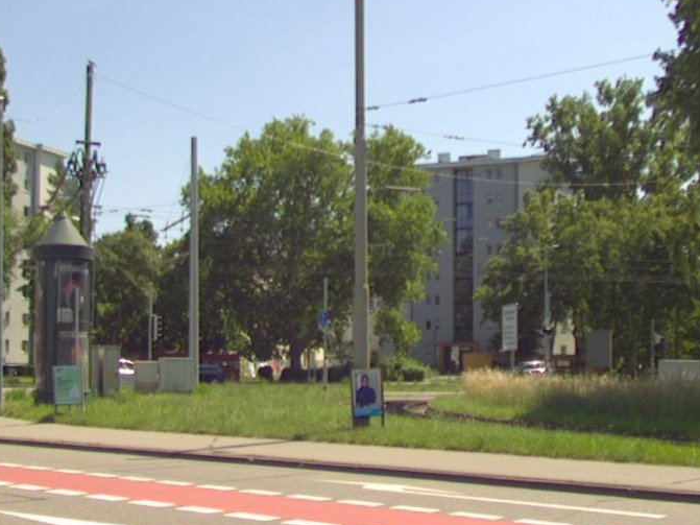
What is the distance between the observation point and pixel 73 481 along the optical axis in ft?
41.7

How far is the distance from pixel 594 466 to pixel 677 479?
161 centimetres

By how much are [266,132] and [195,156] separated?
123 ft

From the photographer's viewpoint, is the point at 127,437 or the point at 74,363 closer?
the point at 127,437

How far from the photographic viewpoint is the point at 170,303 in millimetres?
72536

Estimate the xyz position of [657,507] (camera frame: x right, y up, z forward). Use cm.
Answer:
(328, -257, 1139)

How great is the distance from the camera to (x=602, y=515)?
10.7m

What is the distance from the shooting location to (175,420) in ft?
72.9

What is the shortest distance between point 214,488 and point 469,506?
3.12 meters

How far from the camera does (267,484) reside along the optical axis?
42.3ft

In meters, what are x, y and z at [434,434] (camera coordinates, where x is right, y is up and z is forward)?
(1.41, -2.84, 17.75)

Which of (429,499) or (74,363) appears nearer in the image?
(429,499)

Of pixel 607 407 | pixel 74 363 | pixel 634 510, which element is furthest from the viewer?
pixel 74 363

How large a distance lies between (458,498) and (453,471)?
2.39 metres

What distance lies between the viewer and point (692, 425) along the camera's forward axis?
20.4m

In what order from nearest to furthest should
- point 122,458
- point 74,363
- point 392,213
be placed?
point 122,458
point 74,363
point 392,213

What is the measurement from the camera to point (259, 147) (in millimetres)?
76187

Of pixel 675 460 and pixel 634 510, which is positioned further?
pixel 675 460

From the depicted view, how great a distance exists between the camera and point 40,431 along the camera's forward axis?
2206 cm

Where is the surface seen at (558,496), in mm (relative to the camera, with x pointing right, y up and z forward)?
(2446, -2693, 12438)

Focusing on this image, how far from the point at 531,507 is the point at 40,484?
5.78 m

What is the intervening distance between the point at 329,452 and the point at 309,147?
59.6 m

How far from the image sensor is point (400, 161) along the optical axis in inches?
3144
